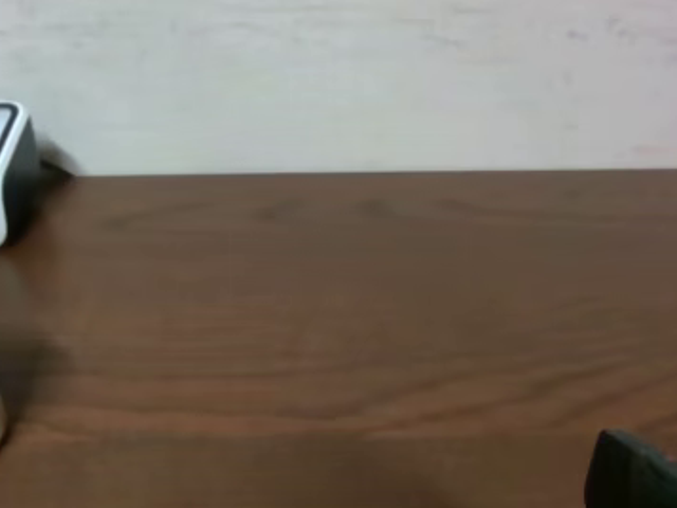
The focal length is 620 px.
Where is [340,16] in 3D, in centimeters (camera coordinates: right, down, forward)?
(0.0, -20.7, 54.1)

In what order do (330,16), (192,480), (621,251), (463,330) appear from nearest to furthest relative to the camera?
(192,480), (463,330), (621,251), (330,16)

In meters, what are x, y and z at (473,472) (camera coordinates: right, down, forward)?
(0.063, 0.104, 0.299)

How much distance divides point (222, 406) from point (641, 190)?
1.493 feet

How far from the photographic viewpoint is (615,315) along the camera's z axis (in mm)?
420

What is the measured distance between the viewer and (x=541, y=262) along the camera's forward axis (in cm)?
47.5

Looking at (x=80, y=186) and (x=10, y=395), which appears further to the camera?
(x=80, y=186)

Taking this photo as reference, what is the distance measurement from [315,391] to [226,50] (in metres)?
0.340

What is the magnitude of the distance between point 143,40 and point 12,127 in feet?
0.454

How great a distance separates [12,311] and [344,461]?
0.812ft

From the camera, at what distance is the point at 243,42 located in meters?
0.543

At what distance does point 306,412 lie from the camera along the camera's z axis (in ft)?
1.072

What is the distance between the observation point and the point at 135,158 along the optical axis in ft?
1.914

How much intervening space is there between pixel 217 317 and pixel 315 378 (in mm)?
85

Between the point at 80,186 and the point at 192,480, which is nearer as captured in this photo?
the point at 192,480

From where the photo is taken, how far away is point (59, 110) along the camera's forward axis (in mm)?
553

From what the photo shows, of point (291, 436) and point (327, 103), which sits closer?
point (291, 436)

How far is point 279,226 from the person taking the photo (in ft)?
1.678

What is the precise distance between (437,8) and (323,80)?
114mm

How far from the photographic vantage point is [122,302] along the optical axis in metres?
0.406

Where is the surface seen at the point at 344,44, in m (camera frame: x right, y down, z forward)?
(0.003, -0.186, 0.553)

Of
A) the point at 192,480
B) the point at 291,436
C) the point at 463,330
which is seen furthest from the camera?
the point at 463,330

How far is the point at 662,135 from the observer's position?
2.058 feet
